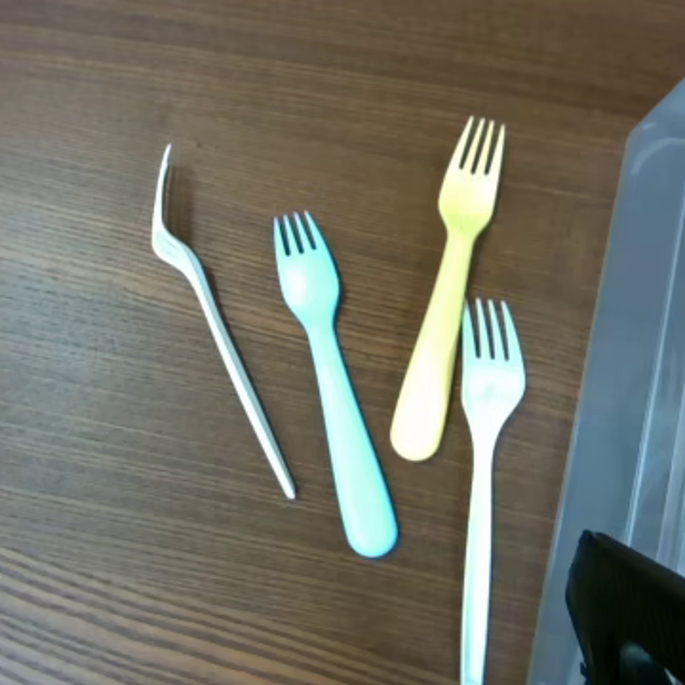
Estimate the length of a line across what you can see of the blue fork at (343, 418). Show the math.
Real span ≈ 15.6 cm
Endpoints: (293, 216), (378, 555)
Span in pixels = sqrt((378 - 293)^2 + (555 - 216)^2) = 349 px
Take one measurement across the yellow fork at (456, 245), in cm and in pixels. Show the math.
Real span ≈ 16.5 cm
Endpoints: (412, 460), (483, 121)
Span in pixels = sqrt((483 - 412)^2 + (460 - 121)^2) = 346 px
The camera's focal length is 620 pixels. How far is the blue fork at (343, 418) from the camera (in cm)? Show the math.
Distance from the camera = focal length * real span / span in pixels = 620 * 15.6 / 349 = 27.7 cm
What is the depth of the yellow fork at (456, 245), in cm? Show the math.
Distance from the camera = focal length * real span / span in pixels = 620 * 16.5 / 346 = 29.6 cm
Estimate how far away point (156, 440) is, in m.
0.275
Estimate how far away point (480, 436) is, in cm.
26.7
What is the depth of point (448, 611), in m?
0.261
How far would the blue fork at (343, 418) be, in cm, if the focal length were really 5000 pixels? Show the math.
Distance from the camera = focal length * real span / span in pixels = 5000 * 15.6 / 349 = 223.5 cm
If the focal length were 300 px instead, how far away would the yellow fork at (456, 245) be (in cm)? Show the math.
Distance from the camera = focal length * real span / span in pixels = 300 * 16.5 / 346 = 14.3 cm
